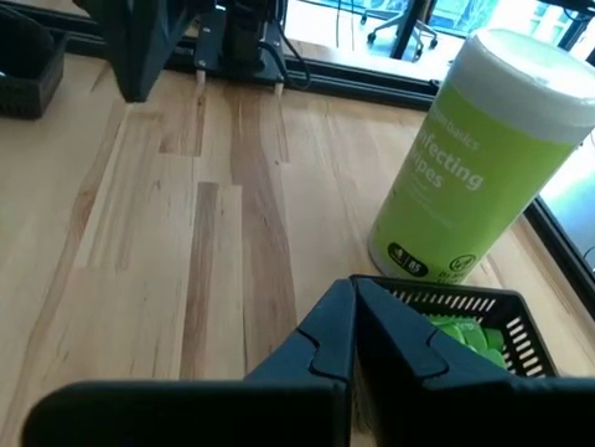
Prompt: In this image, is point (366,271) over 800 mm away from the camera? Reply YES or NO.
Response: NO

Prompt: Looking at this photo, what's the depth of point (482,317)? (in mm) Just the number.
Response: 330

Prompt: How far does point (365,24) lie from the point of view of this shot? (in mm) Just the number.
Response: 3334

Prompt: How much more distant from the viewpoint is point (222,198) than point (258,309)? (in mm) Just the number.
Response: 78

